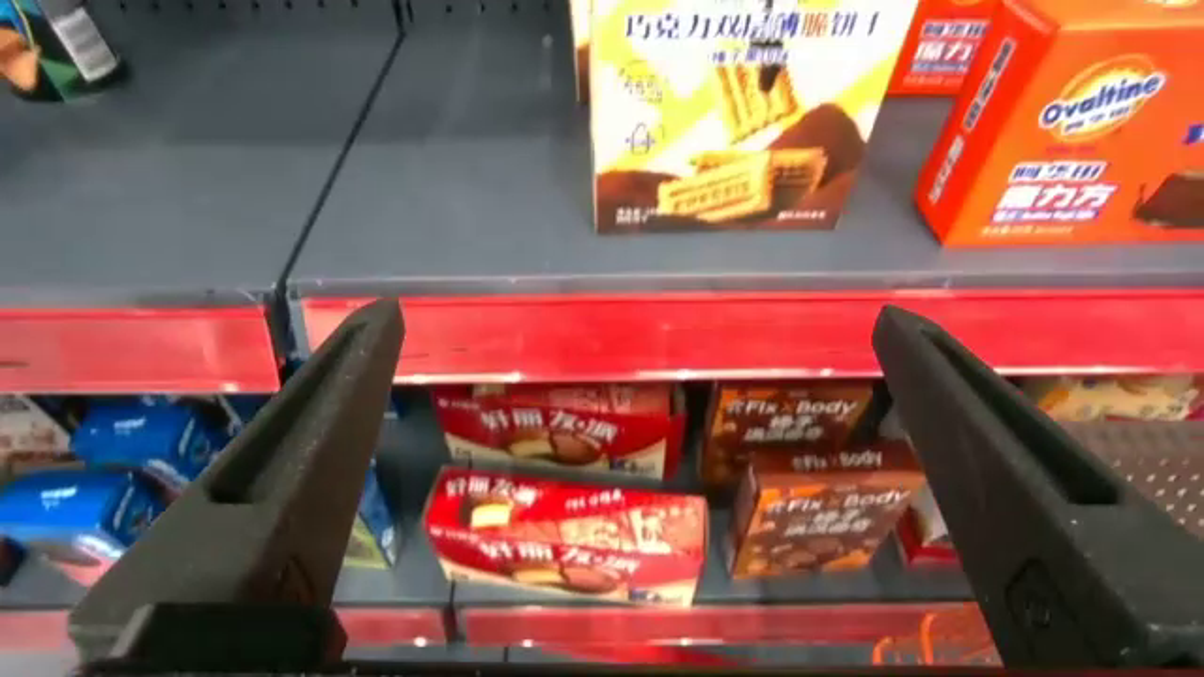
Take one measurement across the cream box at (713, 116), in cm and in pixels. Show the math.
True size ≈ 12.3 cm
Endpoints: (591, 116), (875, 116)
Apparent size = 875 - 591 = 284 px
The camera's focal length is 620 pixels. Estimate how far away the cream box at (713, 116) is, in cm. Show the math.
Distance = focal length * true size / apparent size = 620 * 12.3 / 284 = 26.9 cm
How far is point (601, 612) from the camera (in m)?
0.560
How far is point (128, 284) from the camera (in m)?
0.280
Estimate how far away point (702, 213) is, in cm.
29.7
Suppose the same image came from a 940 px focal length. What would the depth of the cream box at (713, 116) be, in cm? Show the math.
Distance = focal length * true size / apparent size = 940 * 12.3 / 284 = 40.7 cm
